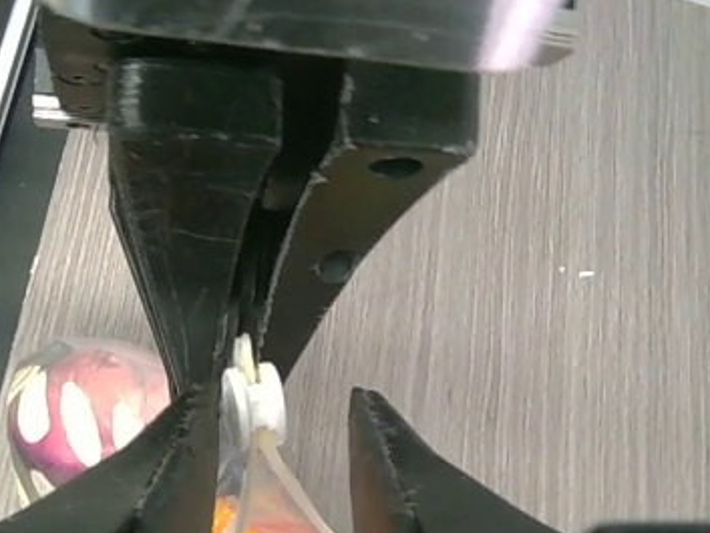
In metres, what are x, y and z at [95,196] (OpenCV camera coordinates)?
(-0.148, -0.040, 0.442)

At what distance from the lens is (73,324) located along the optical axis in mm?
415

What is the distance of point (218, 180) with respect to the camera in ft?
0.390

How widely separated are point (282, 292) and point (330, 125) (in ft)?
0.143

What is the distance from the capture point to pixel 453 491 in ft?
0.311

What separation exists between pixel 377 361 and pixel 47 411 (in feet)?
0.727

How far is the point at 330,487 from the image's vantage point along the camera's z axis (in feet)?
1.399

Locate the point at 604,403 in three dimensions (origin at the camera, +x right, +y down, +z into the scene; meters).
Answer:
(0.153, 0.085, 0.494)

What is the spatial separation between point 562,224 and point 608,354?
0.089 meters

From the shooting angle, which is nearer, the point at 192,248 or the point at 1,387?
the point at 192,248

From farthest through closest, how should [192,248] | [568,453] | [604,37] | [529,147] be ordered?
[604,37] > [529,147] > [568,453] > [192,248]

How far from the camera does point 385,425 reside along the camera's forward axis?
0.121 metres

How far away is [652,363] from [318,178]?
1.459ft

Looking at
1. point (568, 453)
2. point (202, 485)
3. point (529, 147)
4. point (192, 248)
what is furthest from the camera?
point (529, 147)

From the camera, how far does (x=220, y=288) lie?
0.479 ft

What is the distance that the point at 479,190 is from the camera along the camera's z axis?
1.700 ft

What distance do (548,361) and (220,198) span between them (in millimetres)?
400

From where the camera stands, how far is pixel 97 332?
417 millimetres

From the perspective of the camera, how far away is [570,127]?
1.825 feet

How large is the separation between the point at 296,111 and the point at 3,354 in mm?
334

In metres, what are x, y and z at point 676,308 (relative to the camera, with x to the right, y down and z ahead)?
(0.211, 0.029, 0.533)

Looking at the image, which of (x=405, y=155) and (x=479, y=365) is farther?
(x=479, y=365)

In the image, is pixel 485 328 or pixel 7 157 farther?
pixel 485 328
